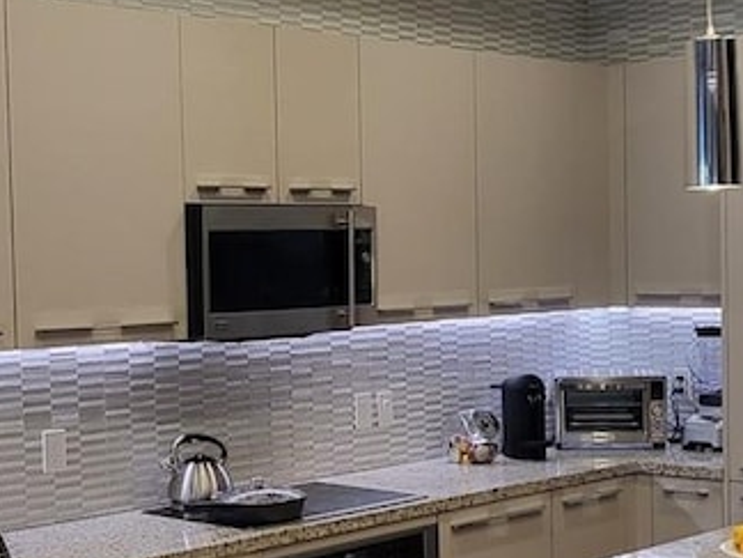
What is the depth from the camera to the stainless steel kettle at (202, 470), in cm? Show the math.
Edge pixels: (195, 431), (195, 507)
Real size across the view ≈ 21.6 cm
Size in the image = 507 − 431 = 76 px
Focal length ≈ 1460 px
Distance = focal length × real size ÷ size in the image = 1460 × 21.6 ÷ 76 = 414.9 cm
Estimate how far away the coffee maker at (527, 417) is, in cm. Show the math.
Edge pixels: (523, 374), (526, 461)
Real size across the view ≈ 30.6 cm
Size in the image = √((526 − 523)² + (461 − 374)²) = 87 px
Distance = focal length × real size ÷ size in the image = 1460 × 30.6 ÷ 87 = 513.5 cm
